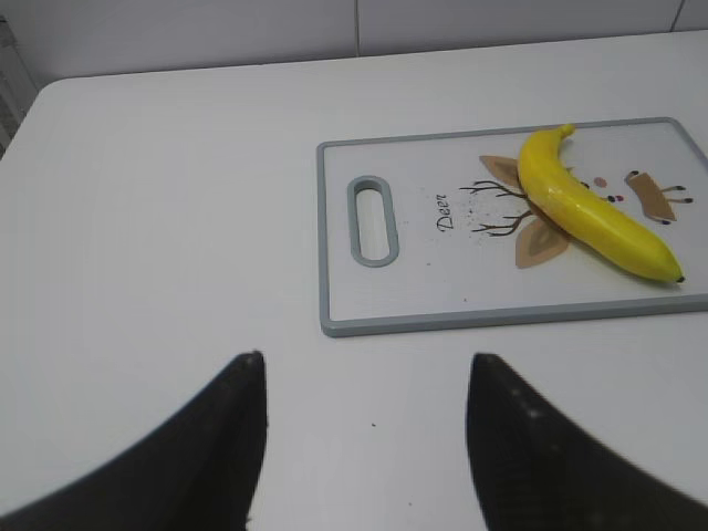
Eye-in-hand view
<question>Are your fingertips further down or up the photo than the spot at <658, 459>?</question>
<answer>Up.</answer>
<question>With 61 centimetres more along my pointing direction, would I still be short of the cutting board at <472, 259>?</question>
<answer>No.</answer>
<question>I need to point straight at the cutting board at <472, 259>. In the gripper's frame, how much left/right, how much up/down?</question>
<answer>Right: 9.0 centimetres and down: 9.2 centimetres.</answer>
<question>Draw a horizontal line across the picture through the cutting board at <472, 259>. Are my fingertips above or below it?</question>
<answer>Below.</answer>
